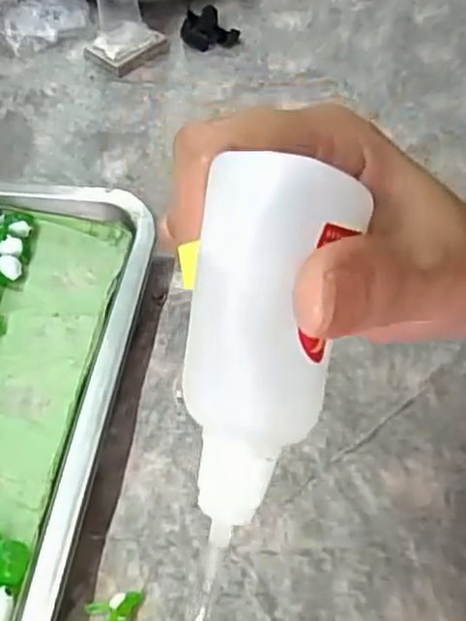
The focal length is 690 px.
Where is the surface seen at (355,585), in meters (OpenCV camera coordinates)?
(0.045, 0.102, 0.282)

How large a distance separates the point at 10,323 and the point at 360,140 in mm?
237

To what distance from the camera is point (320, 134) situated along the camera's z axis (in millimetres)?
170

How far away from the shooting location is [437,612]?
27.6cm

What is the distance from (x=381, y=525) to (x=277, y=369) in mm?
170

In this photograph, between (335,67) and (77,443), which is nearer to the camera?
(77,443)

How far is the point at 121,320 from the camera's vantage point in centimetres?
32.9

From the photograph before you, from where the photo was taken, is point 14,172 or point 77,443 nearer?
point 77,443

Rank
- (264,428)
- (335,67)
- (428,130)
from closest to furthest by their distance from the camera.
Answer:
(264,428), (428,130), (335,67)

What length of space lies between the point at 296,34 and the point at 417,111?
0.12 meters

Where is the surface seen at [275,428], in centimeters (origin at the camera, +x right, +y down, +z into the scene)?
(0.8, 2.4, 15.1)

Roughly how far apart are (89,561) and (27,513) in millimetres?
34

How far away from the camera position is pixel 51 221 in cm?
38.3

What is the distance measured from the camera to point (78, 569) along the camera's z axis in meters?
0.28

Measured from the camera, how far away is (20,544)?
0.28 meters

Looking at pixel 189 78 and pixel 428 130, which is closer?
pixel 428 130

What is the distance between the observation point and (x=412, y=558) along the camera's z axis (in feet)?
0.94

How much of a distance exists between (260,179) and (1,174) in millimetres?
315

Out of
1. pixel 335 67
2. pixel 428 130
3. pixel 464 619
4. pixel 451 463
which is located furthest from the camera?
pixel 335 67

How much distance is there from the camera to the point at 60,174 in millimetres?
415

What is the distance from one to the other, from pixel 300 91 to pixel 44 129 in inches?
6.85

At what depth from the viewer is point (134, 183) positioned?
0.41m

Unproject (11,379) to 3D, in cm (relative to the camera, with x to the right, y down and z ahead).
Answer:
(-10.8, 3.3, 33.5)
